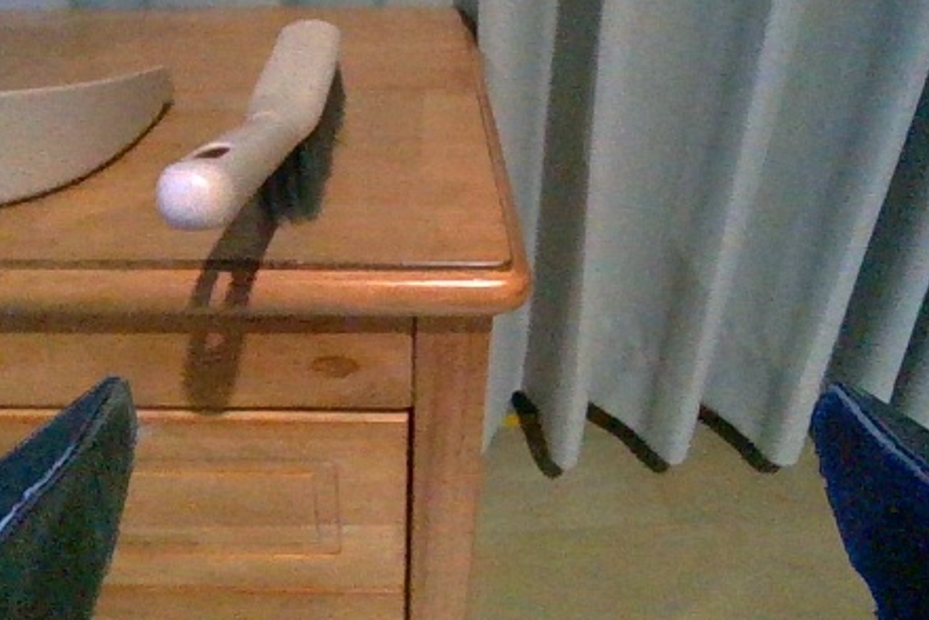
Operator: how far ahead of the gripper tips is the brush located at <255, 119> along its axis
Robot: The brush located at <255, 119>: 0.257 m.
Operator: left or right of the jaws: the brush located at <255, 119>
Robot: Left, no doubt.
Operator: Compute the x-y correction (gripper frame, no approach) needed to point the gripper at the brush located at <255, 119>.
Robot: It's 0.070 m to the left and 0.072 m down.
